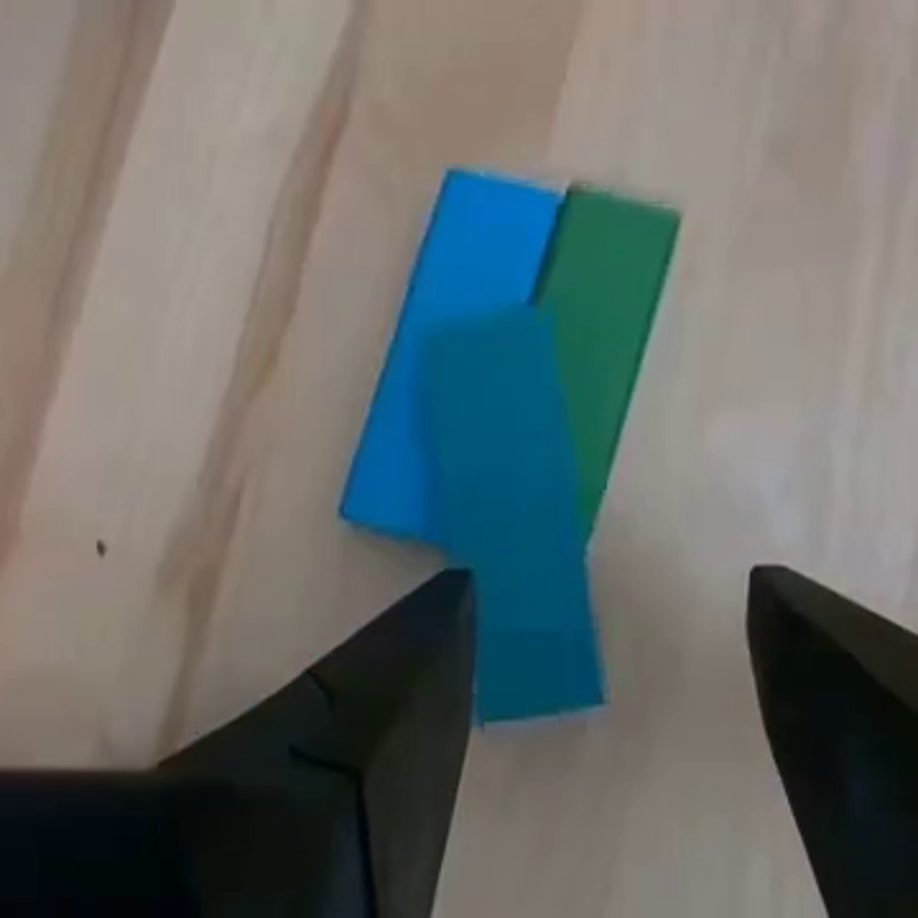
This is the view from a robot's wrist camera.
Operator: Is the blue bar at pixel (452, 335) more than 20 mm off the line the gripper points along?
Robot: yes
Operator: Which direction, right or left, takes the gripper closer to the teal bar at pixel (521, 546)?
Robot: left
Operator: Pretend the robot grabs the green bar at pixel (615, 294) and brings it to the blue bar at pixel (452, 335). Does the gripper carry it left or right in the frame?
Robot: left
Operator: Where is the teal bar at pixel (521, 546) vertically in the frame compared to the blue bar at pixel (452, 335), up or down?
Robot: down
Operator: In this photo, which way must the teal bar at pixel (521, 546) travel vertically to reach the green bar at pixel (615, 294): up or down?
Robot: up
